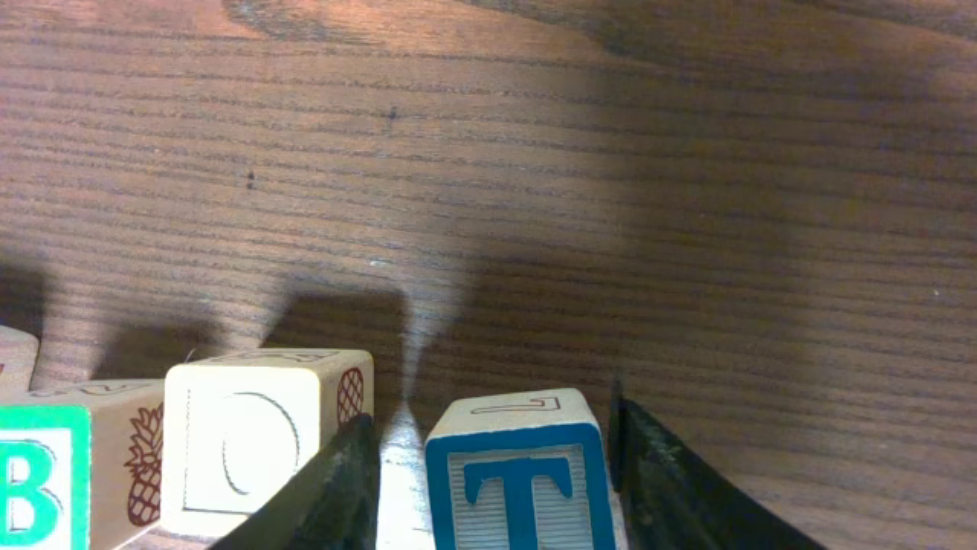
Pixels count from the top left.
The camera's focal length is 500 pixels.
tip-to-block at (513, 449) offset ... right by 0.2 inches, up by 0.5 inches, back by 0.5 inches
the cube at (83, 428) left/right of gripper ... left
